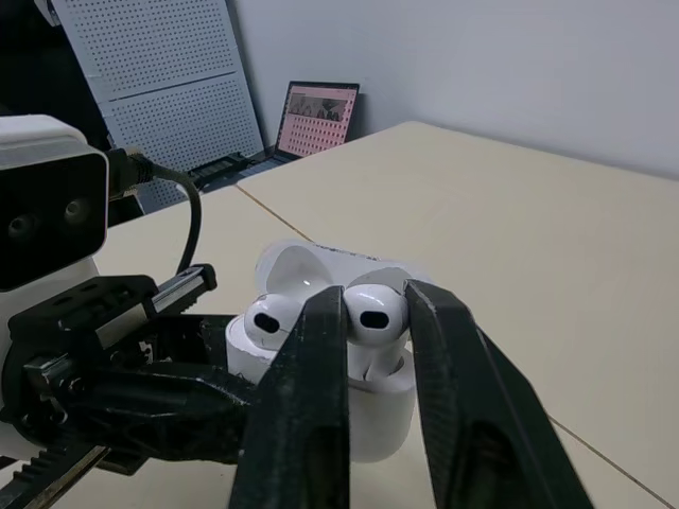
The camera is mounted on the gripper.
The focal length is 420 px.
Query: How far apart are point <30, 138> and point <560, 421> in real space, point to point, in inches? Return JSON.
Result: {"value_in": 11.9}
Query: What's the camera depth reading for point <291, 280>, in inches? Return JSON.
Result: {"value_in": 4.7}
Query: Taking 3in as the threshold, is point <103, 190> beyond it from the camera? Return JSON.
Result: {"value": true}
Query: Identify the one closer to the camera: point <560, 421> or point <82, 449>. Return JSON.
Result: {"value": "point <82, 449>"}
